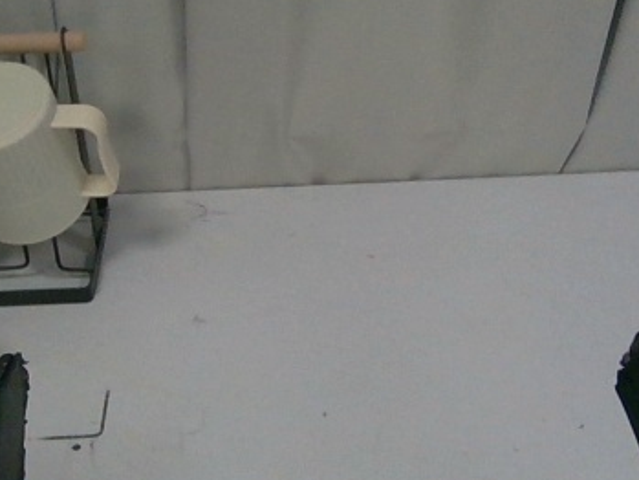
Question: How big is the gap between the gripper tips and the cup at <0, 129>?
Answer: 0.36 meters

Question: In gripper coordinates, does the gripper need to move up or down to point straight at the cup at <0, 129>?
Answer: down

